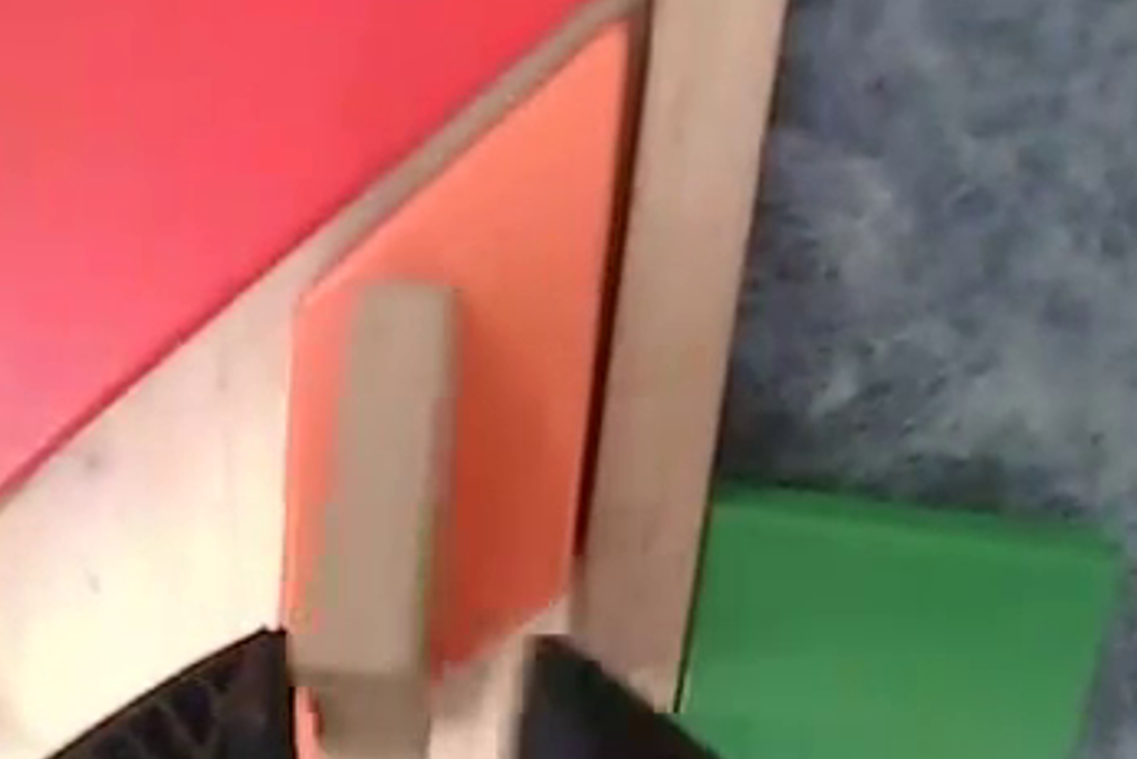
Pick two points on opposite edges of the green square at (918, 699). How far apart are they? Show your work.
True size ≈ 3.3 cm
Endpoints: (692, 660), (1081, 728)
Apparent size = √((1081 − 692)² + (728 − 660)²) = 395 px
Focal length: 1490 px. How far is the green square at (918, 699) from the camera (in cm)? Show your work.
Depth = focal length × true size / apparent size = 1490 × 3.3 / 395 = 12.4 cm
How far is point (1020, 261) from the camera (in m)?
0.13
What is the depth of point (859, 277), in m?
0.13
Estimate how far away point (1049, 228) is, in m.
0.13
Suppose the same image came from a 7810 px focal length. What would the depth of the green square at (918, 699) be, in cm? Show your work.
Depth = focal length × true size / apparent size = 7810 × 3.3 / 395 = 65.2 cm
